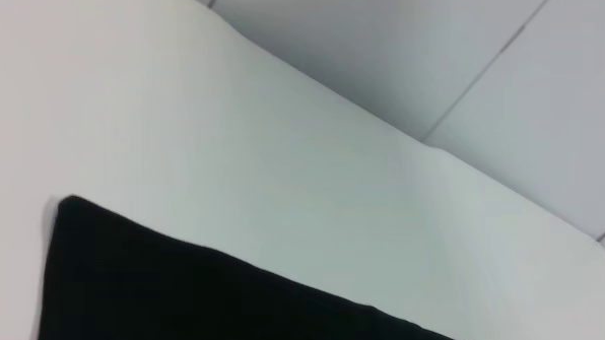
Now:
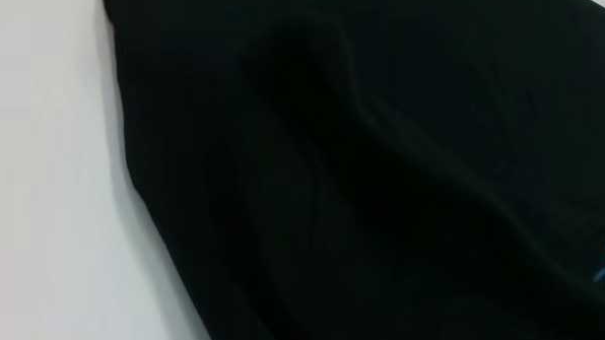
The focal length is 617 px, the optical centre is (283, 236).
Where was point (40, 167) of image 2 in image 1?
out of view
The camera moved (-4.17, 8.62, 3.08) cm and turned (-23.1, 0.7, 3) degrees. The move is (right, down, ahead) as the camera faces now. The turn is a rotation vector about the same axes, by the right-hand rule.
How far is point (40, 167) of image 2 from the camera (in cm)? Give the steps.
In image 1: out of view, so can't triangulate
Depth ≈ 20.1 cm
